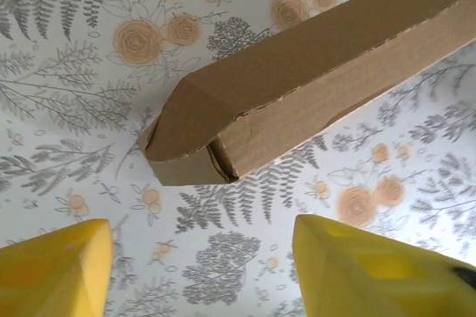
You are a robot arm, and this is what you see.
1. how much do we shift the wrist sideways to center the fingers on the cardboard at (368, 38)
Roughly is fine. Tell me briefly.
About 3 inches to the right, I think.
2. If we only count the gripper's forward direction, how far is the cardboard at (368, 38) from the fingertips? Roughly is fine. Tell me briefly.
3 inches or so.
